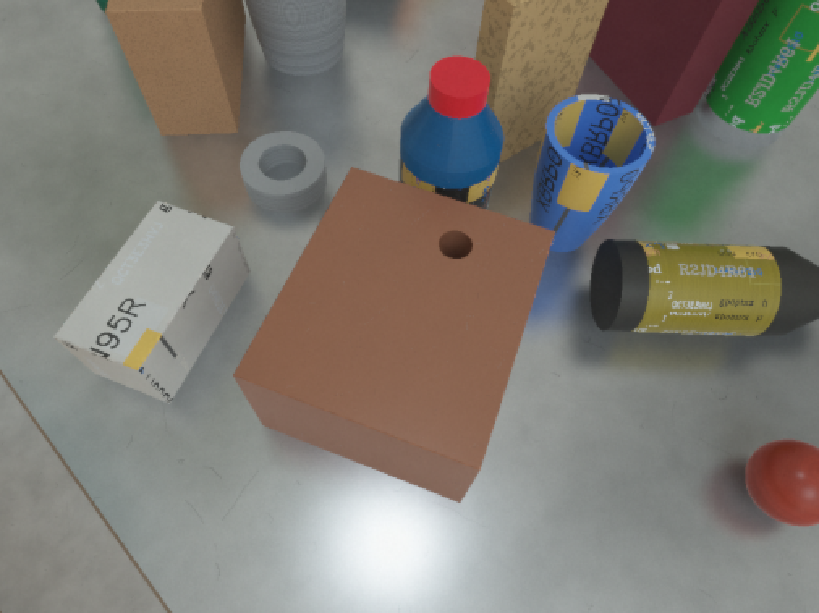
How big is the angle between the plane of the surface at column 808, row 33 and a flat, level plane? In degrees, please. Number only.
90
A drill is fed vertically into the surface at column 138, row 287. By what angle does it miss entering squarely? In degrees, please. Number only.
0
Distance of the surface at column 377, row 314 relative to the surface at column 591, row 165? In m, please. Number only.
0.139
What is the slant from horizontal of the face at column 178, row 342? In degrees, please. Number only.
90
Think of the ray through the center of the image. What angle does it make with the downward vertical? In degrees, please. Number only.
29
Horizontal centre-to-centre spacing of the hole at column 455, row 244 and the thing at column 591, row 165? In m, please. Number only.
0.104
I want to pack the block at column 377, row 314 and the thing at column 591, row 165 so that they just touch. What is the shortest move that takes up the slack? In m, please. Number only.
0.034
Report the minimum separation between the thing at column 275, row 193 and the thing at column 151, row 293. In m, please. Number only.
0.048
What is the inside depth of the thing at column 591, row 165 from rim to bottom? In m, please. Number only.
0.083
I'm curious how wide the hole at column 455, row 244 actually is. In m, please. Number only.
0.018
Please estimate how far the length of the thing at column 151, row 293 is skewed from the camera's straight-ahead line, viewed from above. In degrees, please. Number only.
17
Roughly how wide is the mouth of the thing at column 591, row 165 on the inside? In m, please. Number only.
0.051
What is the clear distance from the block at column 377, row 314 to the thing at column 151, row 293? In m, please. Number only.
0.053
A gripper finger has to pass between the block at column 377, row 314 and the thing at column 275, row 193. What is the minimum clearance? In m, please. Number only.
0.045
